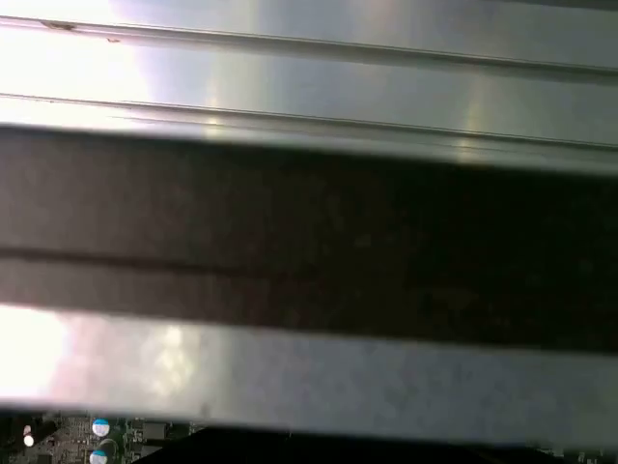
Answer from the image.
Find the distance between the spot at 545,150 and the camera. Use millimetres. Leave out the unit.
187

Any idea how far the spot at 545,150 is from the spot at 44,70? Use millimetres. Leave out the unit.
253

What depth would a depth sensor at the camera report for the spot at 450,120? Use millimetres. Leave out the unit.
190

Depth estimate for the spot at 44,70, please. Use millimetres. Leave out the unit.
189

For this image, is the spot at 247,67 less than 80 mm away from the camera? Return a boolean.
false

